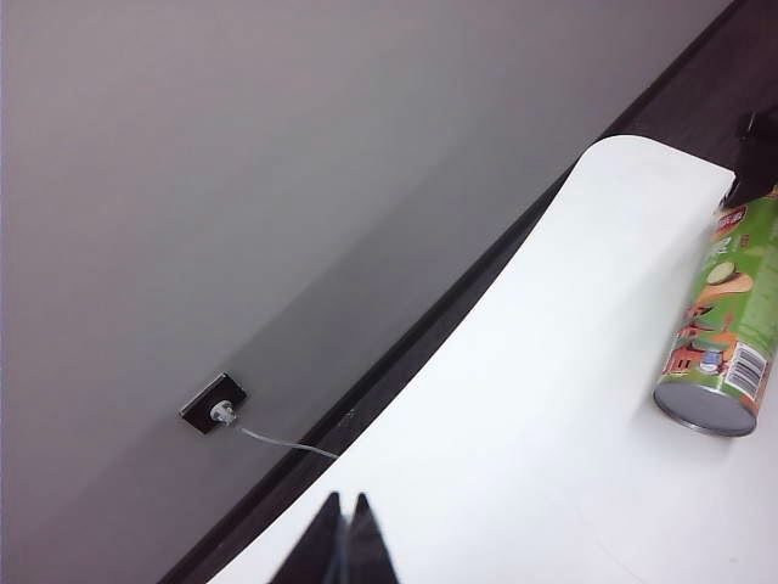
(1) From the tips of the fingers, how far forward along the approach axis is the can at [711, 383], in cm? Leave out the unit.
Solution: 23
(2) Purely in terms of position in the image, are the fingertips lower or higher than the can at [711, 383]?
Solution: lower
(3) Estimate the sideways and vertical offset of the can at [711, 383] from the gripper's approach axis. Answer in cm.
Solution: right by 22, then down by 15
